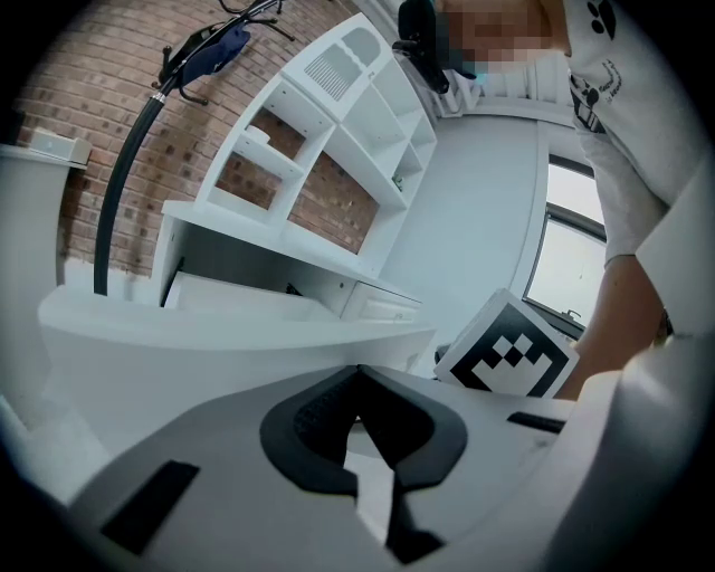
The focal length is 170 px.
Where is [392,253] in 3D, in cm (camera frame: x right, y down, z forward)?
(30.9, -25.9, 143.5)

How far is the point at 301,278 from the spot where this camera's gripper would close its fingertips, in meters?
0.520

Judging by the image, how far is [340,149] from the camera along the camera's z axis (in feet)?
2.332

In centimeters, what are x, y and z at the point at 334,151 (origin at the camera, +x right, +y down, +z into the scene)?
(-11.6, -68.6, 74.9)

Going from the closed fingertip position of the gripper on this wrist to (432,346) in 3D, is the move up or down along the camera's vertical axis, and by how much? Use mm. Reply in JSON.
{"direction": "down", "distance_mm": 406}

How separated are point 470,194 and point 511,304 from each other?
1503 millimetres

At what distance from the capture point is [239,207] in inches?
24.05

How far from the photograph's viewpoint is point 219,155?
0.340 meters

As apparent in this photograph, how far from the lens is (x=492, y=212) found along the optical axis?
100.5cm

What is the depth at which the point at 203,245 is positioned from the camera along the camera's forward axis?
1.812 ft

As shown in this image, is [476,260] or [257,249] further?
[476,260]

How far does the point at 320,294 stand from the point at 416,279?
0.963 m

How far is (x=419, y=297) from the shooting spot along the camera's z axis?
123.8cm

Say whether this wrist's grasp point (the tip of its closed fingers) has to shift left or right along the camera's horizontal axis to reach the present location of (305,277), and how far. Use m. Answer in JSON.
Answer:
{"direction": "left", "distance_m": 0.184}

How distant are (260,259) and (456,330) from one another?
4.123ft

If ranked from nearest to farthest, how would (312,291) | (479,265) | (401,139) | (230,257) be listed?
(312,291) → (230,257) → (401,139) → (479,265)

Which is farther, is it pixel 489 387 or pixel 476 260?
pixel 476 260

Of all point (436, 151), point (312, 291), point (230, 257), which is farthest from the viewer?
point (436, 151)

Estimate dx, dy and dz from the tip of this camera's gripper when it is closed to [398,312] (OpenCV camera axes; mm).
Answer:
(164, 69, 578)

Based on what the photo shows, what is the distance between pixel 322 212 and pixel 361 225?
36.9 cm

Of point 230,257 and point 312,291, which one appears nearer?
point 312,291

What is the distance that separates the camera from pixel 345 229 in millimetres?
1187

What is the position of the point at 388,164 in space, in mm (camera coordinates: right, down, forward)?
(182, -688, 862)

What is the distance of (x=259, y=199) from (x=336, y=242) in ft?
1.913

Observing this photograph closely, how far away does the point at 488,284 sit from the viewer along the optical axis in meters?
0.970

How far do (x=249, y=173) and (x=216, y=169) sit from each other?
0.352m

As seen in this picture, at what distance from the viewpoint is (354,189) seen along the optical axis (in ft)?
3.574
